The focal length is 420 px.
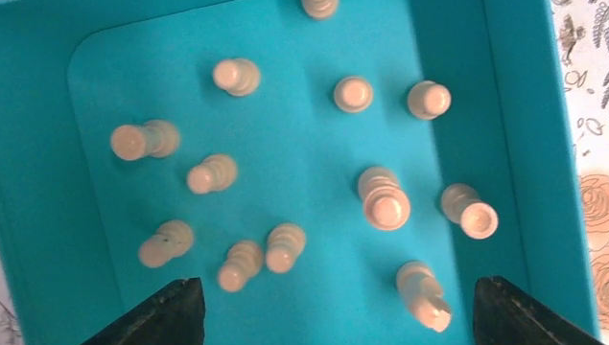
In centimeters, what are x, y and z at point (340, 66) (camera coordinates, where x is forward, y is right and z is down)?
(17.6, 1.6, -4.5)

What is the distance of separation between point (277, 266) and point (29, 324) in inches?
3.33

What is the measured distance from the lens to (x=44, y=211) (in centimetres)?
16.2

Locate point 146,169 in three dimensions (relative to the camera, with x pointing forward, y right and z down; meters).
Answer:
(0.191, -0.071, -0.002)

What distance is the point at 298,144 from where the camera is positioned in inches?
7.18

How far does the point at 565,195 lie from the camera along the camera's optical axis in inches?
4.95

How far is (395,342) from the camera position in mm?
191

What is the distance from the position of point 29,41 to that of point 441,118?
165 millimetres

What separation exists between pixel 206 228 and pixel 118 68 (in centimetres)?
8.1

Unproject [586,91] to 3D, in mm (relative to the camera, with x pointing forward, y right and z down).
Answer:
(168, 121, -35)

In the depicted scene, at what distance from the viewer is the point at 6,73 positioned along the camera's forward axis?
15.2cm

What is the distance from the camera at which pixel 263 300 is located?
195mm

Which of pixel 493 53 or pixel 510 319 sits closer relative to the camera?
pixel 510 319

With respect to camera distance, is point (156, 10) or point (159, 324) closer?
point (159, 324)

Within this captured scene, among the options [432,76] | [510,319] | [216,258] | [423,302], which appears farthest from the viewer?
[216,258]

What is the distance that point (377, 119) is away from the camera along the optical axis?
0.582 ft

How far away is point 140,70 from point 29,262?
3.40 inches

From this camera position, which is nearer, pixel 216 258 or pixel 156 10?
pixel 156 10

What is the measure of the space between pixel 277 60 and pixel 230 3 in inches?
1.24

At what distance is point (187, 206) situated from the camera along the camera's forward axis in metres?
0.192

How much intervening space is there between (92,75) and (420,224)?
160mm

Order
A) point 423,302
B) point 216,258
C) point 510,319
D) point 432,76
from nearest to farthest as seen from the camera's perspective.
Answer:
1. point 510,319
2. point 423,302
3. point 432,76
4. point 216,258

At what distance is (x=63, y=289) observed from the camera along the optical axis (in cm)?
16.4
